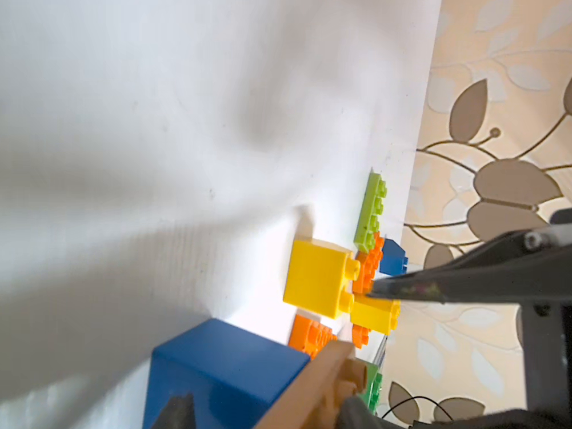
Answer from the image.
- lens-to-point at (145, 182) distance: 0.092 metres.
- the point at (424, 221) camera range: 0.774 metres.
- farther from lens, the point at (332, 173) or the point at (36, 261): The point at (332, 173).
